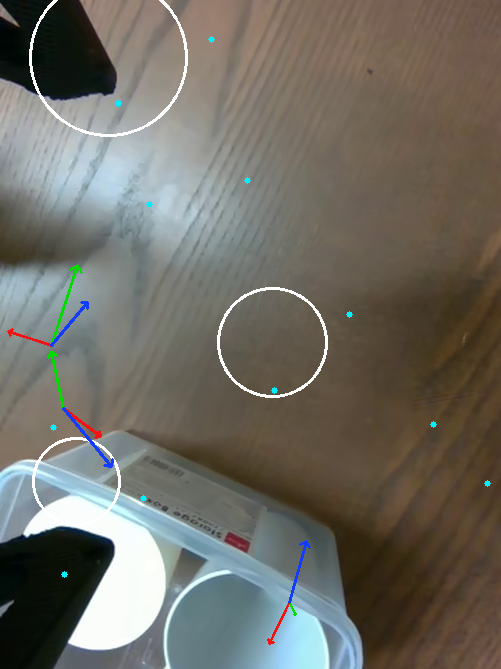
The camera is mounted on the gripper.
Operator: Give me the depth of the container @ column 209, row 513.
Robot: 249 mm
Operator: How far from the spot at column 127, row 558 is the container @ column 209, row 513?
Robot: 47 mm
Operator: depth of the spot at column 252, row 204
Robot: 282 mm
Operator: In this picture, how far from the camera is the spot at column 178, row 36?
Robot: 281 mm
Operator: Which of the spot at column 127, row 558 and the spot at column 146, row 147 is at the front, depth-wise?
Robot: the spot at column 127, row 558
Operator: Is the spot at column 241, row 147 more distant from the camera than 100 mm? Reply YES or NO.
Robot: YES
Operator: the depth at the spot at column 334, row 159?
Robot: 271 mm
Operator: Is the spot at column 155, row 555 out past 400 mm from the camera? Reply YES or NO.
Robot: NO
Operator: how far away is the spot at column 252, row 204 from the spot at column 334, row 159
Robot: 57 mm
